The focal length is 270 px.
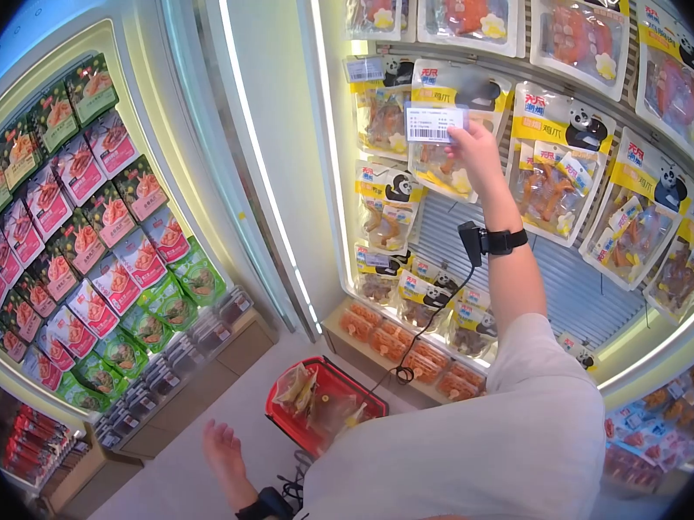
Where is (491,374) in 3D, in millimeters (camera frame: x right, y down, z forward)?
(189, 151, 290)

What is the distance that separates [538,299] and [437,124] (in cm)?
30.6

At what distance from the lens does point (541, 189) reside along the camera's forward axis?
41.4 cm

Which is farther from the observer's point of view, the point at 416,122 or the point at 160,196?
the point at 160,196

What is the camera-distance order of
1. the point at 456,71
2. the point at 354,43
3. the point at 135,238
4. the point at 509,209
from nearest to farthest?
the point at 509,209, the point at 456,71, the point at 354,43, the point at 135,238

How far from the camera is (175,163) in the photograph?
92.8cm

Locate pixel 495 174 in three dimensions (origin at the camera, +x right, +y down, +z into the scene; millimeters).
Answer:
(209, -119, 321)

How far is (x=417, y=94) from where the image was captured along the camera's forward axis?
1.658 ft

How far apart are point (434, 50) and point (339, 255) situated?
0.857m

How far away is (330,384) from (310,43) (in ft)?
4.984

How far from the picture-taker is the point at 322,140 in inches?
28.56

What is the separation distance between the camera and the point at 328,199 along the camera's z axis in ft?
2.987

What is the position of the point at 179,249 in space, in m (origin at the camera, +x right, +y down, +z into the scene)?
(-0.782, -0.047, 1.071)

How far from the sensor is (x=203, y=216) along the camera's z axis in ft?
4.050

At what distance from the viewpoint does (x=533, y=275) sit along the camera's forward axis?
1.069 ft

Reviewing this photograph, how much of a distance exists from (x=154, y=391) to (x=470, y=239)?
5.175 ft

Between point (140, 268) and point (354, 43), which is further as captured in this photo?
point (140, 268)

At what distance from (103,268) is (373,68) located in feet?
4.097

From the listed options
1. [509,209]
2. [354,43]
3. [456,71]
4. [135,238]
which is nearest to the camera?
[509,209]

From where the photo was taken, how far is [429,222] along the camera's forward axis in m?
0.843

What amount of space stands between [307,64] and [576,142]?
65.6cm

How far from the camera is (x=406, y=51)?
1.674ft

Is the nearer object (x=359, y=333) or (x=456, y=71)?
(x=456, y=71)
